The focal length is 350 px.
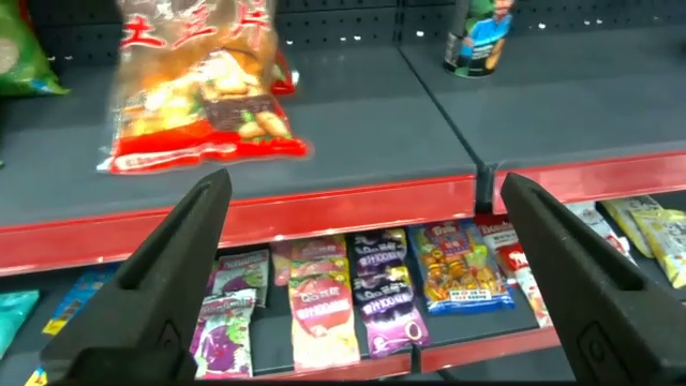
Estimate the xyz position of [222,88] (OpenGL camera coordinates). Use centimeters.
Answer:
(-10.7, 10.0, -30.6)

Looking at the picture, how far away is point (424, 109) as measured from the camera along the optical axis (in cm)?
39.3

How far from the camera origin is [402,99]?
411 mm

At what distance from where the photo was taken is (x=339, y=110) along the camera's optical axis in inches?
15.43

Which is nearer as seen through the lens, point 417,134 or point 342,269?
point 417,134

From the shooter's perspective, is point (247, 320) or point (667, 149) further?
point (247, 320)

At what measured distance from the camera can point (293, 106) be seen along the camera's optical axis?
1.314 ft

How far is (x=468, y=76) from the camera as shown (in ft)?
1.468

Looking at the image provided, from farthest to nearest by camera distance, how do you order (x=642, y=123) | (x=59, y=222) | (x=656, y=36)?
(x=656, y=36) → (x=642, y=123) → (x=59, y=222)

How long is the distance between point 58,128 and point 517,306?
2.456ft

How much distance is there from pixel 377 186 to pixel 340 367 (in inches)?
16.06

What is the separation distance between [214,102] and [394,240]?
1.709 feet

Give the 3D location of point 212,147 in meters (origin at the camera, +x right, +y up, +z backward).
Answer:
(-0.121, 0.051, -0.321)

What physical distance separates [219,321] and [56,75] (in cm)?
43.6

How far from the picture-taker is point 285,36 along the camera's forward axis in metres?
0.495

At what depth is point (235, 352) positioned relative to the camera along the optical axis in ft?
1.924

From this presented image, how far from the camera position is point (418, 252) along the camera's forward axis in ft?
2.334

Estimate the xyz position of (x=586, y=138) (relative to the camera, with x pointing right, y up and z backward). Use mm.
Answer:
(241, 64, -349)

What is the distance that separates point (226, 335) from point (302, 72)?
44.7 centimetres

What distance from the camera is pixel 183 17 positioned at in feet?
1.052

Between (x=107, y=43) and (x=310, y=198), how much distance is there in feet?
1.282

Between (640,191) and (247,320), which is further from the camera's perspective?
(247,320)

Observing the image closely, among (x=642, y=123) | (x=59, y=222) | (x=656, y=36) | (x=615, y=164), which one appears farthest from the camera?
(x=656, y=36)
